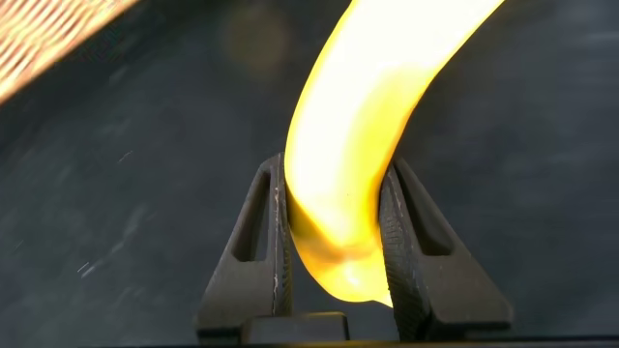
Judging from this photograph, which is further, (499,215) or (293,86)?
(499,215)

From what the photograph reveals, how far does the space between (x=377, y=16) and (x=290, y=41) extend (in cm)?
9.6

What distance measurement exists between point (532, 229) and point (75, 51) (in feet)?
0.940

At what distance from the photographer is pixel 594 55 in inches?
6.84

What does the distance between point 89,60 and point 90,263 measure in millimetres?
119

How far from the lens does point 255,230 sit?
0.089 meters

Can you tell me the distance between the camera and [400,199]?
0.092 meters

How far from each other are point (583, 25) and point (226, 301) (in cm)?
22.6

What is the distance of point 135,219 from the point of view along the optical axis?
185 millimetres

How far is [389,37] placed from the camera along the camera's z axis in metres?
0.081

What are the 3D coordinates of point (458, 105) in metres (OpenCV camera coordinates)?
(0.089, -0.038, 0.177)

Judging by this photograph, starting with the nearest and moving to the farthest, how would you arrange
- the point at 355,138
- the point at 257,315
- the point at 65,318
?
the point at 257,315 → the point at 355,138 → the point at 65,318

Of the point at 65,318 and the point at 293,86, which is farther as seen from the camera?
the point at 65,318

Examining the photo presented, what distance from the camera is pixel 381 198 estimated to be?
0.105 metres

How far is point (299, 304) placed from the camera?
19.9cm

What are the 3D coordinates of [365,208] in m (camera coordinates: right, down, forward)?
(0.020, 0.011, 0.101)

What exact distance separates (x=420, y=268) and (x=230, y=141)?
0.431 feet

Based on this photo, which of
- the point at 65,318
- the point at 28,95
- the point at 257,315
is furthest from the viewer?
the point at 65,318

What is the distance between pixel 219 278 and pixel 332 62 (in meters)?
0.063

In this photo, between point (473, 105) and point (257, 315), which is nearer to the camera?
point (257, 315)

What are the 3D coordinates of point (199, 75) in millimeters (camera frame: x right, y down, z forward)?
(-56, -53, 170)

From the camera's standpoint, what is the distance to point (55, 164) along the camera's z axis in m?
0.177

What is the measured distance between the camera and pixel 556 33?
0.170m
